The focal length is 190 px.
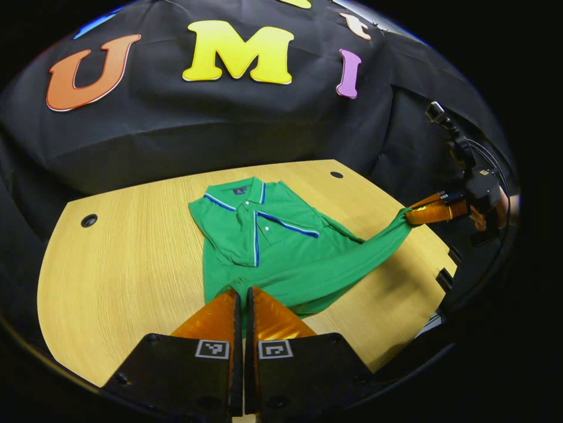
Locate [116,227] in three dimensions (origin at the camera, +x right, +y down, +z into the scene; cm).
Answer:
(-37.3, 4.0, 30.6)

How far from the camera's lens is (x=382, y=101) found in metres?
0.697

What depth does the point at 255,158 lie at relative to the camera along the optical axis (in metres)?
0.636

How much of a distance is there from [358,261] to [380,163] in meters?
0.945

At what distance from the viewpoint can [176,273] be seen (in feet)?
0.836

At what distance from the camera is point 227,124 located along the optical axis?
49.7 cm

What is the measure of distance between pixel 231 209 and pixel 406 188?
0.942m

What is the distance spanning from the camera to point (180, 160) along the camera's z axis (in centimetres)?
49.3

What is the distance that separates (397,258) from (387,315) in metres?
0.165

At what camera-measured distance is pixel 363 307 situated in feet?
0.849

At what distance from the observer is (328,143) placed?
0.754 m

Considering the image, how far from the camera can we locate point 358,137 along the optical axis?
81.8 centimetres

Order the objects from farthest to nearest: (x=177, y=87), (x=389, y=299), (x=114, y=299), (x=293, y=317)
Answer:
(x=177, y=87) > (x=389, y=299) > (x=114, y=299) > (x=293, y=317)

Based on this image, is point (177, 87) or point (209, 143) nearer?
point (177, 87)

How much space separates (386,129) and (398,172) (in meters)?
0.270

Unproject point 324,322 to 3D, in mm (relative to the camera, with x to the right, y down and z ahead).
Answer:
(74, 185, 231)

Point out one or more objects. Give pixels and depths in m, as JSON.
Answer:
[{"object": "table", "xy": [126, 265], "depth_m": 0.237}]
